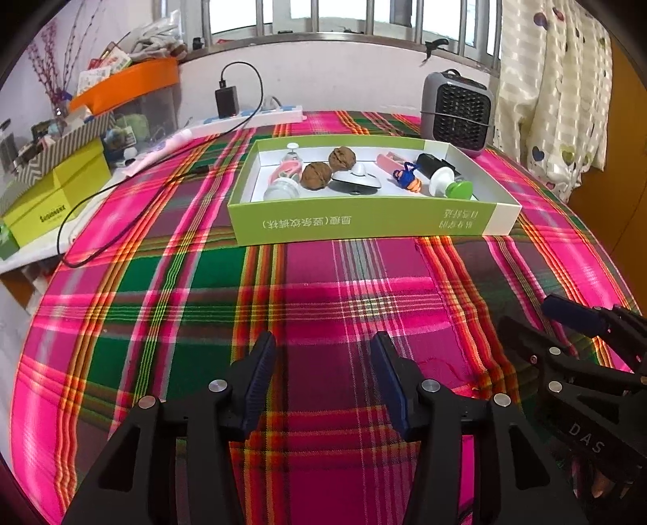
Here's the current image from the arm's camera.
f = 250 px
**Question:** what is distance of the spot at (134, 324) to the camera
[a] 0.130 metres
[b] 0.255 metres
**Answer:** [a]

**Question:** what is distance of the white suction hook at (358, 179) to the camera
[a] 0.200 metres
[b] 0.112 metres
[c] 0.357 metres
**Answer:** [a]

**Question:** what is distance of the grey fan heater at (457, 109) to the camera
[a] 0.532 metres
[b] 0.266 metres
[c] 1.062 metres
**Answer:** [b]

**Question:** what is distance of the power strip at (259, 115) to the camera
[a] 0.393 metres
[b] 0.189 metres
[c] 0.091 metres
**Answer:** [a]

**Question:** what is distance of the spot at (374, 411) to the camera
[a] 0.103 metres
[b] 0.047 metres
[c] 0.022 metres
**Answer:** [a]

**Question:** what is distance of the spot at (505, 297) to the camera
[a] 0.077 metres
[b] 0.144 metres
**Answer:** [b]

